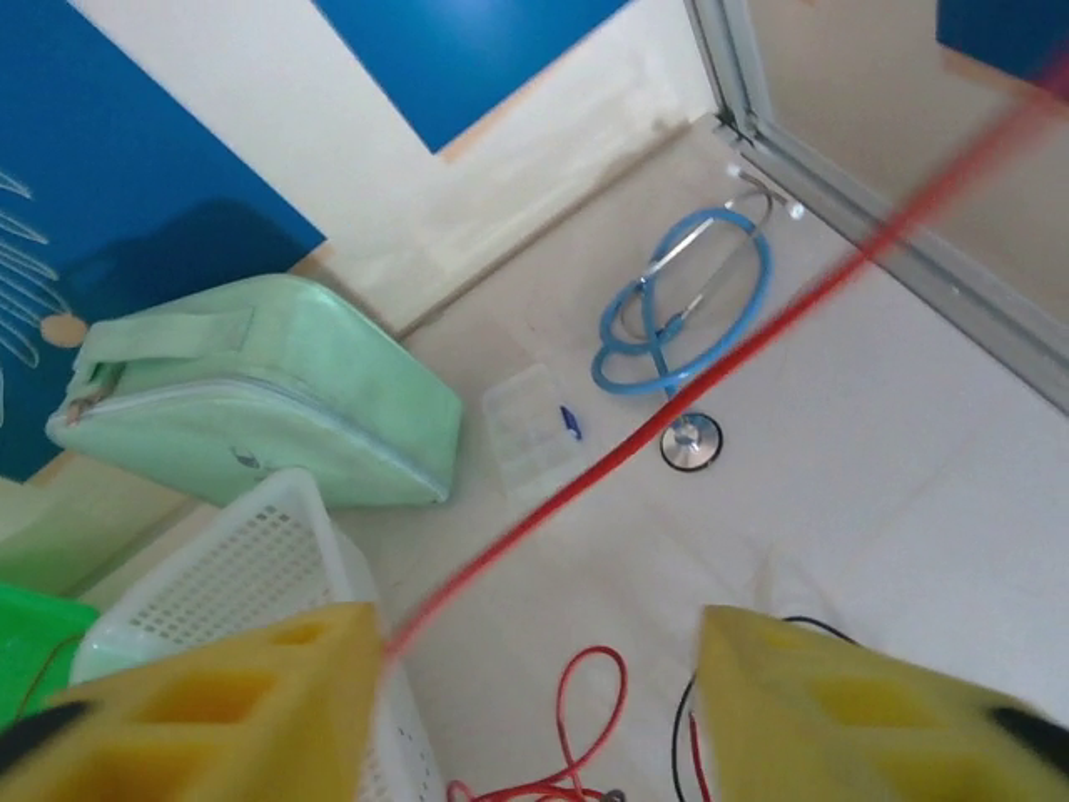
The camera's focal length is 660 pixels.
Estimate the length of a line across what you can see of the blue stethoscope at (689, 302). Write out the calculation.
Actual size: about 20.5 cm
Opposite edges: (616, 393), (777, 193)
Size in the image = sqrt((777 - 616)^2 + (393 - 193)^2) = 257 px
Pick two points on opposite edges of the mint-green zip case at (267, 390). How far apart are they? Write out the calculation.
Actual size: about 28.1 cm
Opposite edges: (69, 387), (453, 393)
Size in the image = sqrt((453 - 69)^2 + (393 - 387)^2) = 384 px
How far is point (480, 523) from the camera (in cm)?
53.2
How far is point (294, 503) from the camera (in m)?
0.521
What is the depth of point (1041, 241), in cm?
40.5
